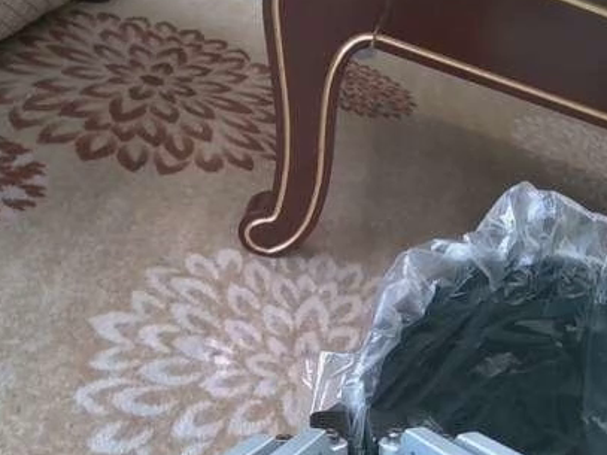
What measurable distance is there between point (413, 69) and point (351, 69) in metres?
0.213

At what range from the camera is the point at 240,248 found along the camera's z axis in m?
0.784

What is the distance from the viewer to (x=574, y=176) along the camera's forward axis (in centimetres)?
128.0

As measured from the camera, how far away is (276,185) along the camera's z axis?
28.66 inches

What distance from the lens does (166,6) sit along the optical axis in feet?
4.516

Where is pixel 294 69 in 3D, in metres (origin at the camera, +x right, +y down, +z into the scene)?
(-0.009, -0.165, 0.640)

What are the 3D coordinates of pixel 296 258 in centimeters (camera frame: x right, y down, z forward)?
(-1.0, 4.3, 79.7)

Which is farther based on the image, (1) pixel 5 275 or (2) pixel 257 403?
(1) pixel 5 275

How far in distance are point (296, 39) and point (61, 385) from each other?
412 millimetres

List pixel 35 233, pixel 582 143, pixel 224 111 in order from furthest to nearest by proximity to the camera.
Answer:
pixel 582 143 → pixel 224 111 → pixel 35 233

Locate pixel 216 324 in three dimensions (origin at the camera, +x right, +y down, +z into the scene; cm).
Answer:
(-9.8, 11.1, 66.5)

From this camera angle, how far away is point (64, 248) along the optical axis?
0.696m

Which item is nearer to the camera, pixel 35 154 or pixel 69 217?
pixel 69 217

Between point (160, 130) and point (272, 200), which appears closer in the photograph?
point (272, 200)

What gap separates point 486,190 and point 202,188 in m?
0.551

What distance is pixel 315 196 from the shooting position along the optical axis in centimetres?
72.6

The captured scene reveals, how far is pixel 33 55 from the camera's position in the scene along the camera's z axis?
103.1 centimetres

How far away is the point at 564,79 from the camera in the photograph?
23.87 inches

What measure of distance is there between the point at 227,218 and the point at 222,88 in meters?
0.395

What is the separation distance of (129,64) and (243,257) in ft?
1.734

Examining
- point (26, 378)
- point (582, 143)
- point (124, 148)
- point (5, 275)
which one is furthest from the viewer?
point (582, 143)

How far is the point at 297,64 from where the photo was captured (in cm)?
63.7

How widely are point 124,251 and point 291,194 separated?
21.3cm
